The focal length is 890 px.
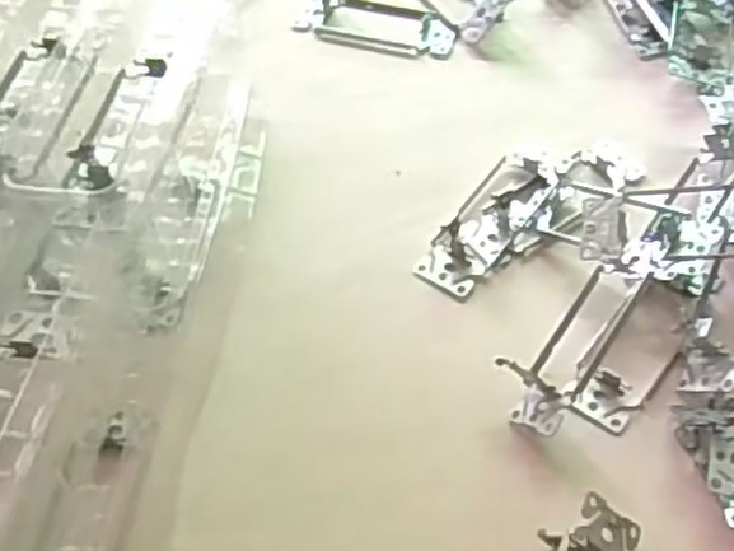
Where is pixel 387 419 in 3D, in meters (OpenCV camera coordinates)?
(0.011, 0.067, 0.417)

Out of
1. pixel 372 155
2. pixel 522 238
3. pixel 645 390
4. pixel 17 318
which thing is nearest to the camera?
pixel 17 318

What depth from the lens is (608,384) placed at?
15.77 inches

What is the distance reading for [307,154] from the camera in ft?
1.66

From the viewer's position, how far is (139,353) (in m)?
0.43

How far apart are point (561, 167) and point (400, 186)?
8.9cm

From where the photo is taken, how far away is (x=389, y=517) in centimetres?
38.8

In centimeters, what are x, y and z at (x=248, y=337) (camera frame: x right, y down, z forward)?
(-5.6, 3.0, 44.5)

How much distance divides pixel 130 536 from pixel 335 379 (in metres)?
0.11

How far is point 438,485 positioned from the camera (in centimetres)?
39.2

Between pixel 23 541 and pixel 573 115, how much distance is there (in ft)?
1.15

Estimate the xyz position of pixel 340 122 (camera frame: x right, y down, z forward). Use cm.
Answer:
(-1.3, -8.8, 52.1)

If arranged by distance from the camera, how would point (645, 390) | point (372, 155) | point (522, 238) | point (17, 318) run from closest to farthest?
1. point (17, 318)
2. point (645, 390)
3. point (522, 238)
4. point (372, 155)

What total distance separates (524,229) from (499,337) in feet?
0.21

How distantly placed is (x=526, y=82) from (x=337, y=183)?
0.442ft

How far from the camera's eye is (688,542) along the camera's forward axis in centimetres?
35.9

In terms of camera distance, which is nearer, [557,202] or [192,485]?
[192,485]

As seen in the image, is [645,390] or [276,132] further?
[276,132]

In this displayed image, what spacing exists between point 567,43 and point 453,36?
0.07m

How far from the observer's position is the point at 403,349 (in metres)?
0.43

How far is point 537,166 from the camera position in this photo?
1.568 ft

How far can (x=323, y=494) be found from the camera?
40.0 centimetres

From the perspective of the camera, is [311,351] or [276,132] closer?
[311,351]
